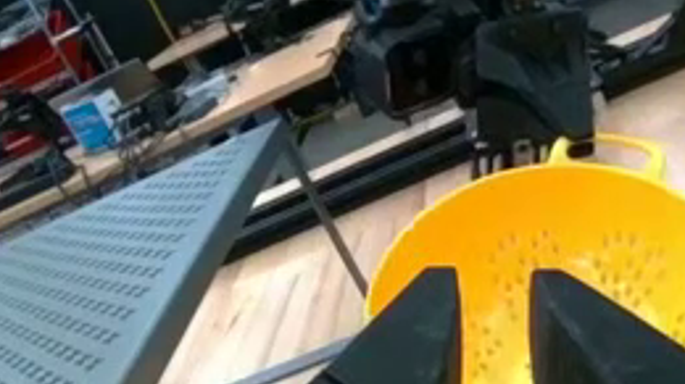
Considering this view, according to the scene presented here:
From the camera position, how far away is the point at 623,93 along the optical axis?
0.728 meters

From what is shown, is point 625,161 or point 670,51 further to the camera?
point 670,51

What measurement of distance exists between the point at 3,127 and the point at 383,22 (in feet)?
8.540

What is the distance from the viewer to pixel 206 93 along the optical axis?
244.7 cm

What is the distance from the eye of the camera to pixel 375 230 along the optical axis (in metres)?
0.724

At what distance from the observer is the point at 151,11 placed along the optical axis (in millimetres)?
4971

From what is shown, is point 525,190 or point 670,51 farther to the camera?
point 670,51

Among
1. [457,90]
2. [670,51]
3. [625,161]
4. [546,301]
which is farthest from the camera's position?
[670,51]

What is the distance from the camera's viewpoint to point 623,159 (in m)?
0.612

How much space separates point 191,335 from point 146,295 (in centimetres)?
40.5

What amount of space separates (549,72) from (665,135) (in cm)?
23.9

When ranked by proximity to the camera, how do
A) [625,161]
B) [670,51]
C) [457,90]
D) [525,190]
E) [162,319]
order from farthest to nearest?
[670,51]
[625,161]
[457,90]
[525,190]
[162,319]

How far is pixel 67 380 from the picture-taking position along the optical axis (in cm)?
28.1

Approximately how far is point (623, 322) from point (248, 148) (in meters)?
0.392

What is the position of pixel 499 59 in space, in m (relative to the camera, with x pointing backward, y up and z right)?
(-0.422, 0.067, 0.079)

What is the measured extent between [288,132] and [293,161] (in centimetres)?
2.2

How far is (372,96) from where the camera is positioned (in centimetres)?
47.0

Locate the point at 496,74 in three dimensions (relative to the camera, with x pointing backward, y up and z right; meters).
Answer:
(-0.426, 0.059, 0.079)

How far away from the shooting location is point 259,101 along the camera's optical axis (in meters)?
2.142

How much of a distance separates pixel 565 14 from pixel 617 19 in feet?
12.868

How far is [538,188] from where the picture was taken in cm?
36.0

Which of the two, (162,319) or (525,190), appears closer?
(162,319)

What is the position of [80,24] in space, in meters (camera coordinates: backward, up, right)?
(-4.955, 0.952, -1.471)
